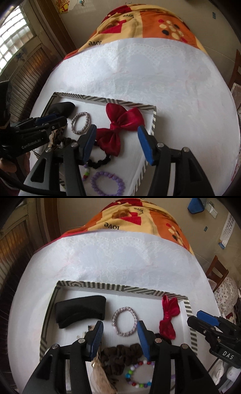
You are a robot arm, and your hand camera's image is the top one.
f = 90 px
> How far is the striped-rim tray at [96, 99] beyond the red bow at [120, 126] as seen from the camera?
39 millimetres
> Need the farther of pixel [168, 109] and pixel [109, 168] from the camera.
Pixel [168, 109]
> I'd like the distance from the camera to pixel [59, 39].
454 millimetres
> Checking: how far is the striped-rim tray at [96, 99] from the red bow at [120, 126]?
88 millimetres
